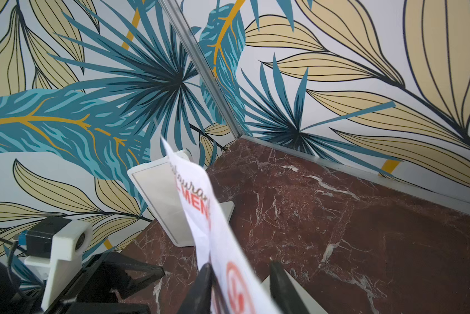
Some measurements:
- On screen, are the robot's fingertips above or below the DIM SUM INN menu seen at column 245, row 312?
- above
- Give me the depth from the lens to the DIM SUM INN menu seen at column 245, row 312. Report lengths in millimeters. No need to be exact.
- around 69 millimetres
